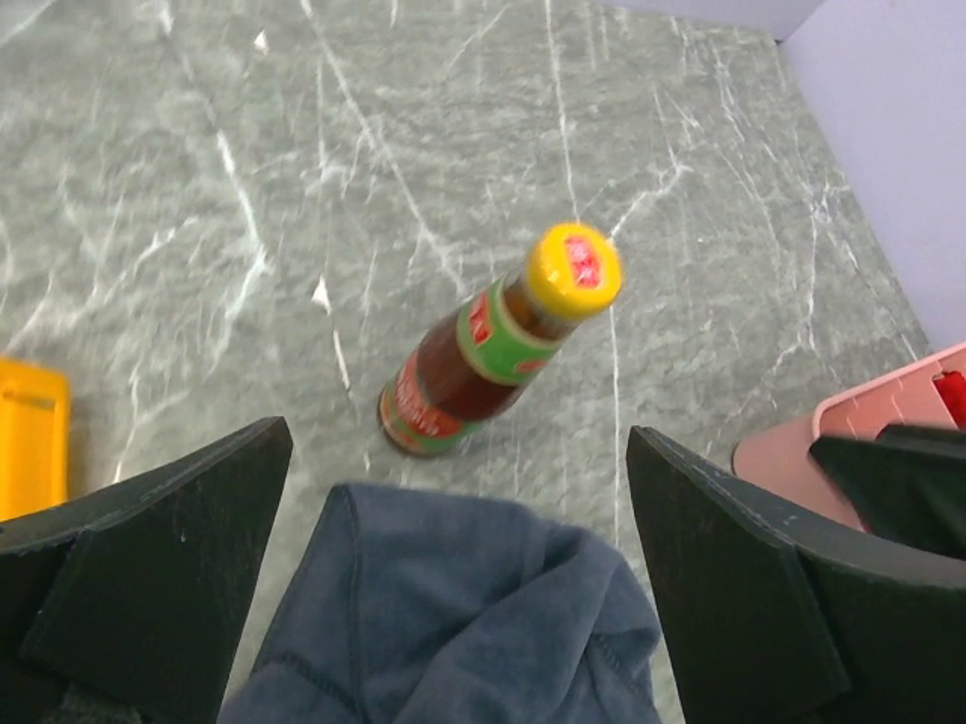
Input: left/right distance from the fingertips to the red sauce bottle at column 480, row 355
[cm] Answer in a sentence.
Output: For the fingers to line up with the red sauce bottle at column 480, row 355, the hand should shift 0.5 cm right.
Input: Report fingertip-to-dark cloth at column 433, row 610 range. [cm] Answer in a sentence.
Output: Distance from the claw tips to the dark cloth at column 433, row 610 is estimated at 19.9 cm.
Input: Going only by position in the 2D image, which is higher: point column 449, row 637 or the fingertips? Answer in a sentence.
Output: In the 2D image, the fingertips appear higher than point column 449, row 637.
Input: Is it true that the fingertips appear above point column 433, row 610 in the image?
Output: Yes.
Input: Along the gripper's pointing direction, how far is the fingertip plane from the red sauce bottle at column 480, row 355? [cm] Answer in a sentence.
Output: To be level with the red sauce bottle at column 480, row 355, the gripper must still advance 7.0 cm.
